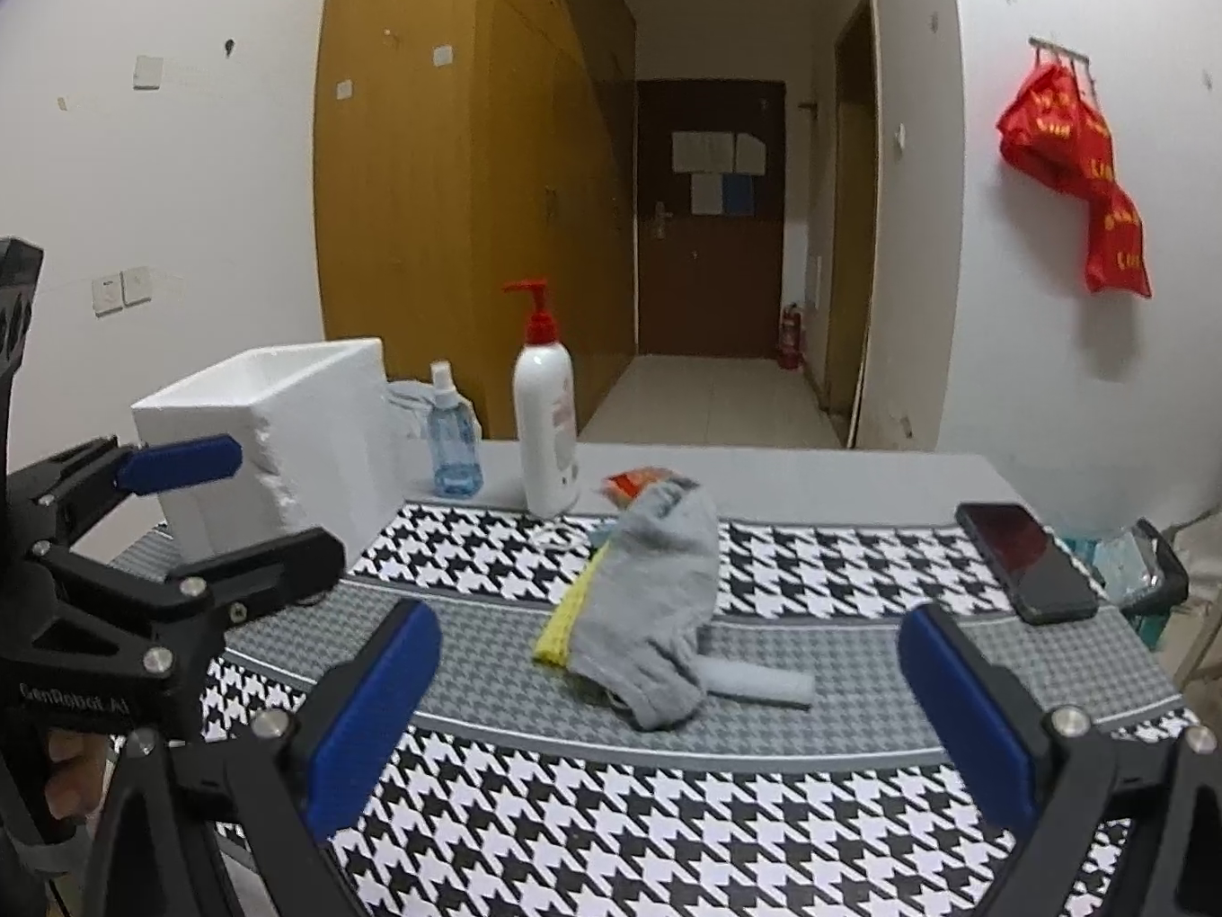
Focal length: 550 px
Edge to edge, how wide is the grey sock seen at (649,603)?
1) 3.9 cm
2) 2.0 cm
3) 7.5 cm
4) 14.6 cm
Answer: 3
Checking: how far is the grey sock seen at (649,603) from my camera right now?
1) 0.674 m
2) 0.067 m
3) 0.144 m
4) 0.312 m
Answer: 4
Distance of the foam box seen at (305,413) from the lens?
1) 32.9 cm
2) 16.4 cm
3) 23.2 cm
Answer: 1
